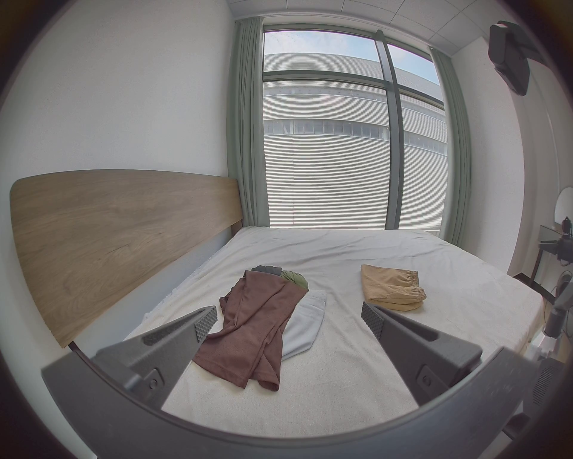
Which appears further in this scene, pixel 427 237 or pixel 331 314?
pixel 427 237

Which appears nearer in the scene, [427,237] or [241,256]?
[241,256]

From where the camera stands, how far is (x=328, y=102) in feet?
4.249

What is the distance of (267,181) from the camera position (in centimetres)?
151.3

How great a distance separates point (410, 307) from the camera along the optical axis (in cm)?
42.1

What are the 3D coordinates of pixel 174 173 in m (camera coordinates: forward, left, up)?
(0.592, 0.520, 0.259)

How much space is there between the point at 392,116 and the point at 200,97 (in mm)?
1834

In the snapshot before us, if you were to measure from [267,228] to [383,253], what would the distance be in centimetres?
101.0

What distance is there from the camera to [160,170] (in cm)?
53.9

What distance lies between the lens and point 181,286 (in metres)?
0.534

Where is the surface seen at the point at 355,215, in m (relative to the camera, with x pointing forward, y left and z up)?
(1.575, -0.738, 0.154)

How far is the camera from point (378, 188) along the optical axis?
4.940 ft

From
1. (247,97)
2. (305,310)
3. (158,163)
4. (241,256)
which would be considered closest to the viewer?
(305,310)

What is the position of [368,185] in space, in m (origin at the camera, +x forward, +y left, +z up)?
(1.500, -0.873, 0.471)

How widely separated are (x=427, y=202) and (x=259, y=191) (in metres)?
1.884

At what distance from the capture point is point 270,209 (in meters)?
1.573

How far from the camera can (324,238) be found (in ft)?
3.899

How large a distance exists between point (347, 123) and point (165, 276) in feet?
6.262

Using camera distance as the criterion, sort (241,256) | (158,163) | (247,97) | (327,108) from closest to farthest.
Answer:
1. (158,163)
2. (241,256)
3. (247,97)
4. (327,108)

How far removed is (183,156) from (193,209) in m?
0.300

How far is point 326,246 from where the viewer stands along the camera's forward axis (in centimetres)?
101.6

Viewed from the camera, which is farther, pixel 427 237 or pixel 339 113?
pixel 339 113

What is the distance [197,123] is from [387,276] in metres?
1.356
